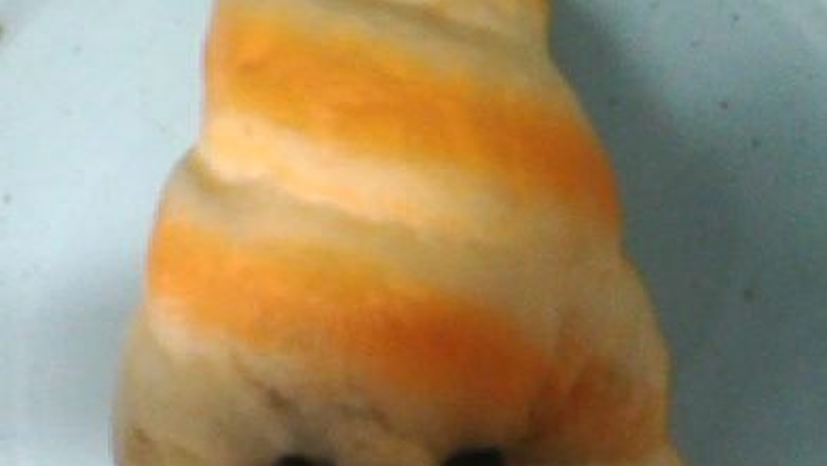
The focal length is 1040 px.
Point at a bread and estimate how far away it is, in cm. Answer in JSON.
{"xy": [392, 282], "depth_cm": 10.6}
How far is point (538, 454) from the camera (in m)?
0.11
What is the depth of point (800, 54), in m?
0.15
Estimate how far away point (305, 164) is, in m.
0.11
